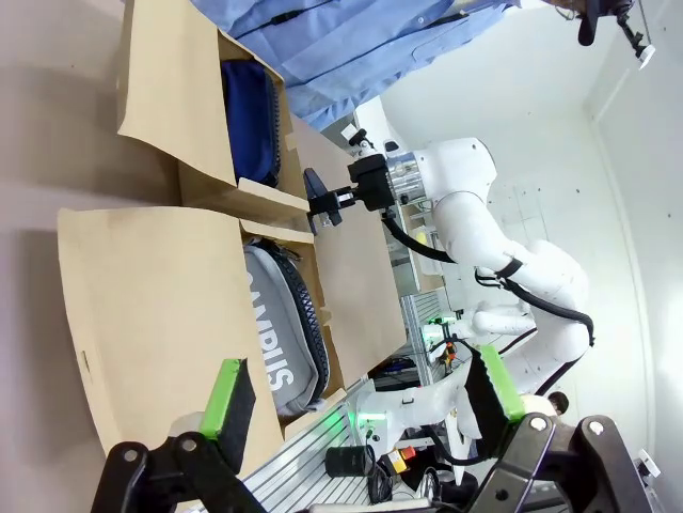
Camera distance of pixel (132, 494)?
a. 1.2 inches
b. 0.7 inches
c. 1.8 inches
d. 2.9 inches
d
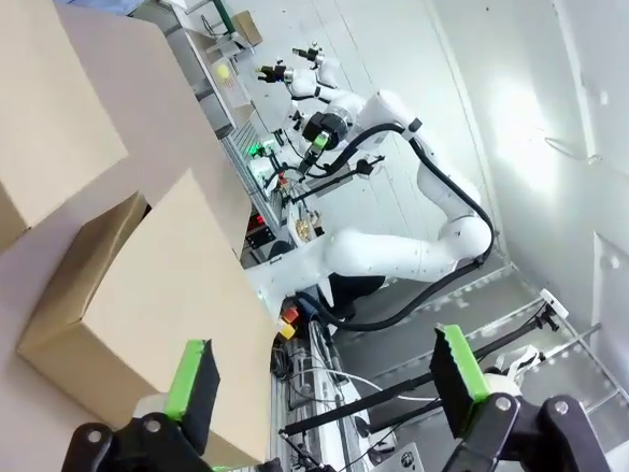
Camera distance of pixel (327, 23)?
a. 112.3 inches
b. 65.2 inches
a
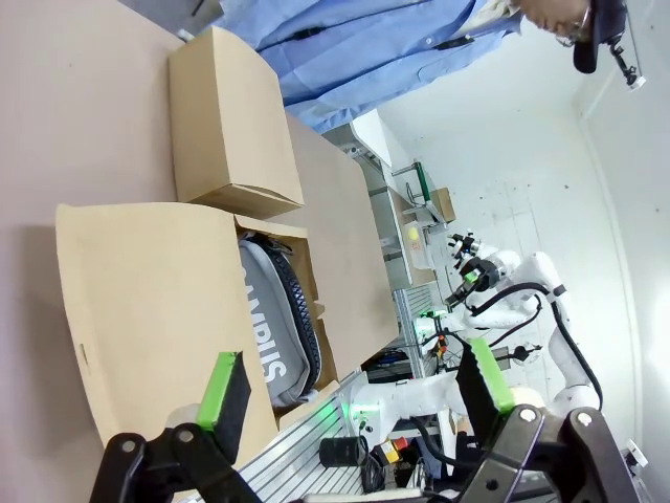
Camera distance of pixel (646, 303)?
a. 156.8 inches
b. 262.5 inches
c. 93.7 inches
c
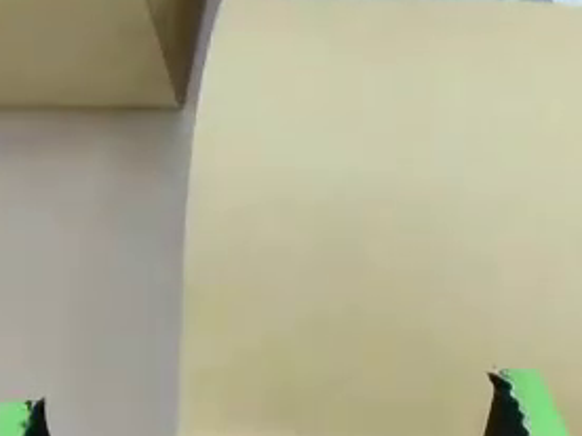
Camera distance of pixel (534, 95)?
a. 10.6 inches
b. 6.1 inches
a
